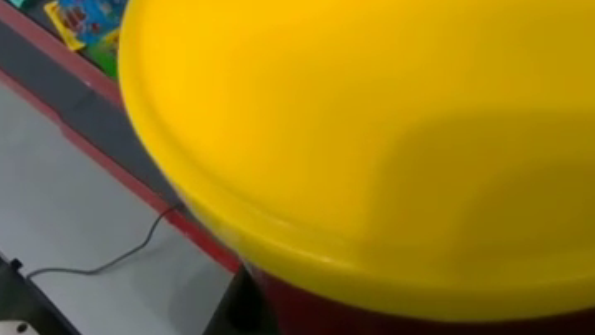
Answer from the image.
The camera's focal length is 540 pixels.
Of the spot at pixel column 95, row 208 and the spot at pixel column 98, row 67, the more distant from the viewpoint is the spot at pixel column 95, row 208.
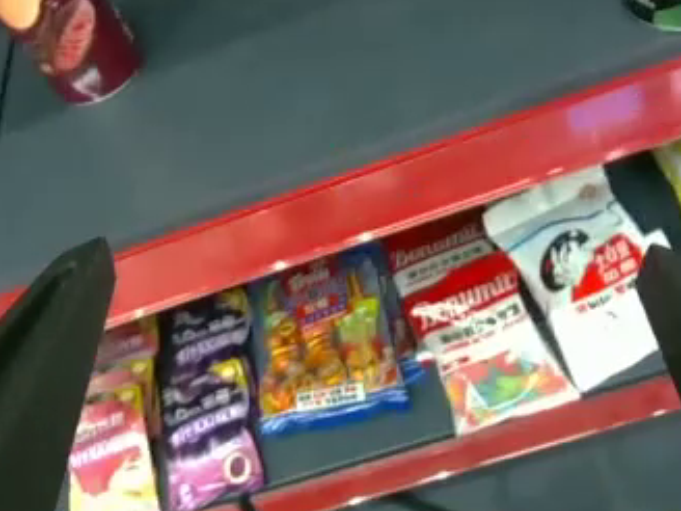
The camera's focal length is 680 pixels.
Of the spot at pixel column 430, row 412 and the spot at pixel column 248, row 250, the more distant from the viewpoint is the spot at pixel column 430, row 412.
